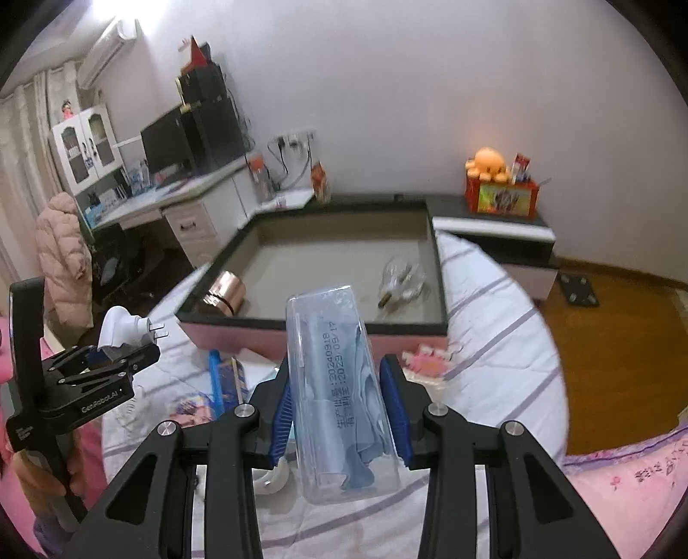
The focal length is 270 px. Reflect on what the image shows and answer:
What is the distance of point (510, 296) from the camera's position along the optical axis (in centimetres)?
26.5

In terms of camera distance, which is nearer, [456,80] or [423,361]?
[423,361]

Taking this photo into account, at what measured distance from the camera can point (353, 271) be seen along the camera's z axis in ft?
1.121

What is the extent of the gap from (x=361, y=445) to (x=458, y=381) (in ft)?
0.507

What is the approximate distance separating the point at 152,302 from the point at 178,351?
1854 mm

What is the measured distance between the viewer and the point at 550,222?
112.3 centimetres

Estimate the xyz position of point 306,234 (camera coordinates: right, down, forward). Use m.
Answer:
(-0.061, -0.072, 0.424)

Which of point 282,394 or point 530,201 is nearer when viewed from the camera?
point 282,394

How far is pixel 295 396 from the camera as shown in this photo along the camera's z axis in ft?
0.316

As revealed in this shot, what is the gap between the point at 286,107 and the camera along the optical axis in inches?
45.00

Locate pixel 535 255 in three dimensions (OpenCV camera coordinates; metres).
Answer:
(0.838, -0.117, 0.938)

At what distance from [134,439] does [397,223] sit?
448 millimetres

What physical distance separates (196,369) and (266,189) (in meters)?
1.284

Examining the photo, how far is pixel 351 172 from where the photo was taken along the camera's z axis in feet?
4.298

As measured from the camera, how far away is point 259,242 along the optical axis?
16.91 inches

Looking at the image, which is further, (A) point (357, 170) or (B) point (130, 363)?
(A) point (357, 170)

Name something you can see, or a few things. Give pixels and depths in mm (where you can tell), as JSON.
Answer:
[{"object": "box", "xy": [301, 340], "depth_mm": 111}, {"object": "bedspread", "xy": [495, 327], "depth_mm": 236}, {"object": "copper-coloured tin", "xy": [226, 293], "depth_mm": 293}, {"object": "clear case", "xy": [340, 387]}]

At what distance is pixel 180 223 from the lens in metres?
1.094
